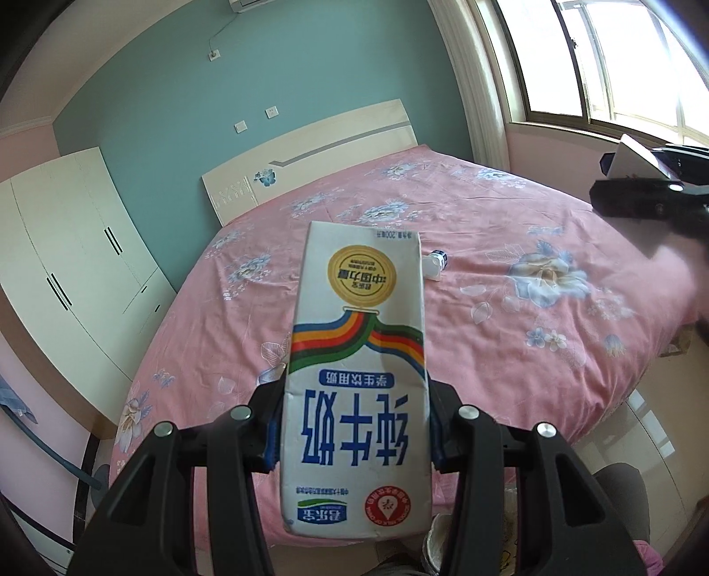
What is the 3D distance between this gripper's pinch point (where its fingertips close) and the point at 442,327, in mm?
430

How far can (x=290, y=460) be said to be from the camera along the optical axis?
2.76 inches

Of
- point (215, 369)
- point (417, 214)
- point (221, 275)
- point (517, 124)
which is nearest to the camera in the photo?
point (215, 369)

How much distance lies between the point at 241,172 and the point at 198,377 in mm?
1831

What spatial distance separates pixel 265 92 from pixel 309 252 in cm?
232.7

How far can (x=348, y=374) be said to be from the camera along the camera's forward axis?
87mm

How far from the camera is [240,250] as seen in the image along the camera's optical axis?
53.73 inches

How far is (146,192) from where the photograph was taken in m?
1.81

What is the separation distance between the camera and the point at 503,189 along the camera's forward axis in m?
0.94

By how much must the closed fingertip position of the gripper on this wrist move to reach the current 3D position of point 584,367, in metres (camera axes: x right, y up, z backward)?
(0.387, -0.091, -0.199)

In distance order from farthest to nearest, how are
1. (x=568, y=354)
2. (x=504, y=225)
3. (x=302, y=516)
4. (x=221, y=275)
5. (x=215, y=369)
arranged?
(x=221, y=275) → (x=504, y=225) → (x=215, y=369) → (x=568, y=354) → (x=302, y=516)

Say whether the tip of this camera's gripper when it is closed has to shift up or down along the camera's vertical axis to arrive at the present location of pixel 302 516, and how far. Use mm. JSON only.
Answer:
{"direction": "down", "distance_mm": 32}

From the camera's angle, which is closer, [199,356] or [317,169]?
[199,356]

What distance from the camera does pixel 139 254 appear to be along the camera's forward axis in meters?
1.93

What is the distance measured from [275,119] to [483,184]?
1.70 metres

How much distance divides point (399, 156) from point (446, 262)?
1532mm

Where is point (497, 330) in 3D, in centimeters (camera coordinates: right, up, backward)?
(26.2, -6.8, -45.8)

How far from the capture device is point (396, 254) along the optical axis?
0.11m

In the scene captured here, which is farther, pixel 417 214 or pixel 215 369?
pixel 417 214

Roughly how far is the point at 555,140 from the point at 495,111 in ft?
1.79

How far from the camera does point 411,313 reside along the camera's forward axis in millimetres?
97

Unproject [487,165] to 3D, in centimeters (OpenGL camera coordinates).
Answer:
(110.5, 110.3, -193.5)

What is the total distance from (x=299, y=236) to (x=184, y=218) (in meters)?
1.62

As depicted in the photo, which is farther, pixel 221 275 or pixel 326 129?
pixel 326 129

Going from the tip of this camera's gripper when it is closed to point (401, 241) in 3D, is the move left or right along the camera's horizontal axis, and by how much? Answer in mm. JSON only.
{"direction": "right", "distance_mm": 19}

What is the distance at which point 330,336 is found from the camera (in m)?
0.09

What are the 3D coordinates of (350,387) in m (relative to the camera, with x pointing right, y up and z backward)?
(-0.002, -0.030, -0.085)
